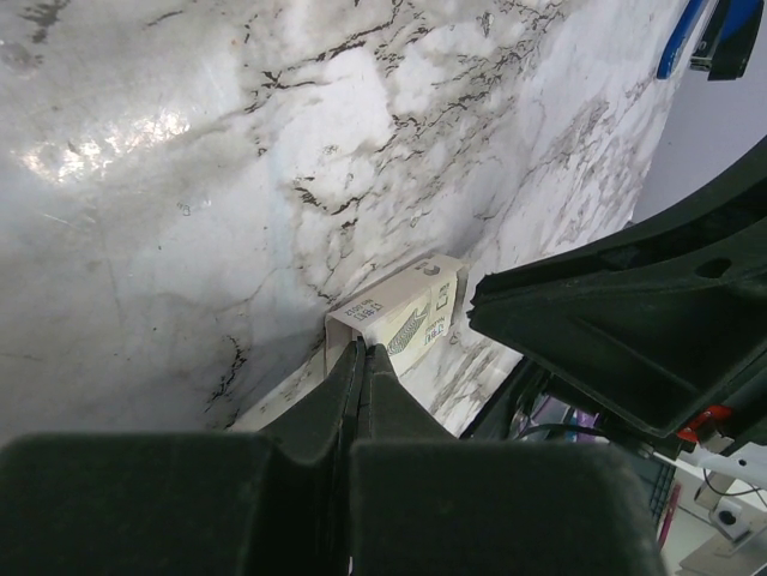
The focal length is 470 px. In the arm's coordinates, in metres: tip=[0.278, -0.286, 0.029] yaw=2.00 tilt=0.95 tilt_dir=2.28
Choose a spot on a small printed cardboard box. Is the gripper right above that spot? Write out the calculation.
Small printed cardboard box: at (411, 309)
Where the gripper would land: (333, 335)
Error right in the picture: about 0.022 m
Error up in the picture: about 0.005 m
Picture right, in the arm's axes = (cos(yaw), sin(yaw)) = (cos(2.00), sin(2.00)) = (-0.416, 0.909)
Picture up, in the arm's axes = (-sin(yaw), cos(yaw)) = (-0.909, -0.416)
Move = error right * picture right + error up * picture up = 0.022 * (-0.416, 0.909) + 0.005 * (-0.909, -0.416) = (-0.014, 0.018) m
New position = tip + move = (0.278, -0.286) + (-0.014, 0.018) = (0.264, -0.268) m
Distance to move = sqrt((-0.014)^2 + 0.018^2) = 0.023 m
Lined up (within 0.02 m)? 0.023 >= 0.02, so no
